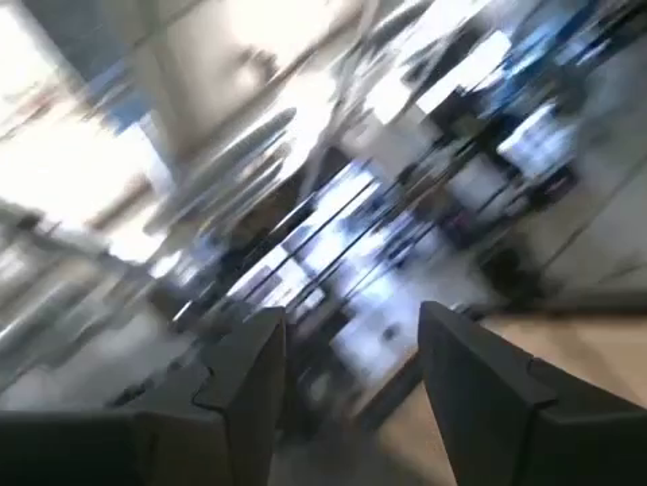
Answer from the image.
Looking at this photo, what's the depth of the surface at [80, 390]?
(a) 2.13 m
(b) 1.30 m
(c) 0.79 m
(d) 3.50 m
d
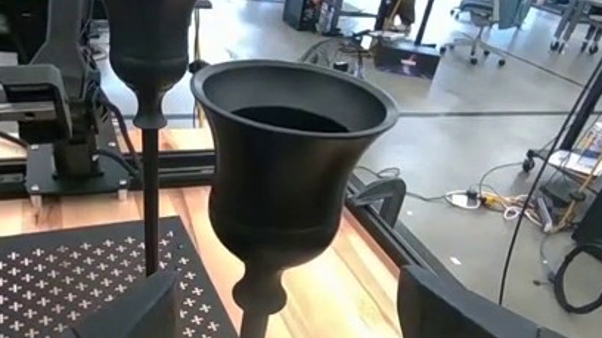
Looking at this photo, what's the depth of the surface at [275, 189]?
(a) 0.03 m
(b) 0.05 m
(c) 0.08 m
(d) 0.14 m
c
